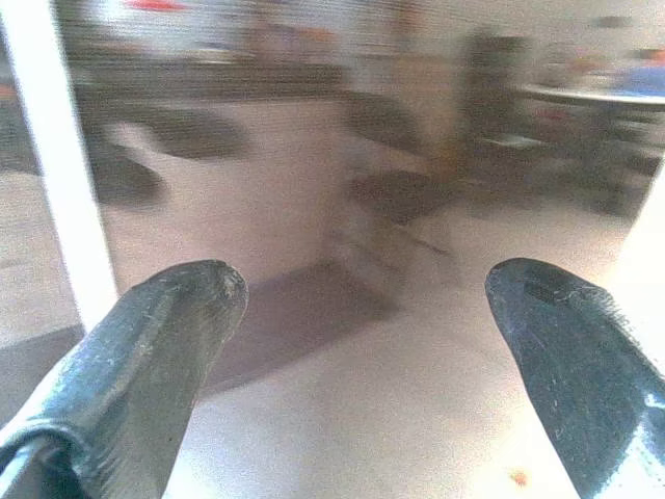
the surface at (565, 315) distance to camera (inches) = 2.8
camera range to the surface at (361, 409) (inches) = 35.2
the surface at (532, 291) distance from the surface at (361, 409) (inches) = 34.7
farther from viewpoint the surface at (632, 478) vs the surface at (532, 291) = surface at (532, 291)
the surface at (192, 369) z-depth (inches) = 3.0
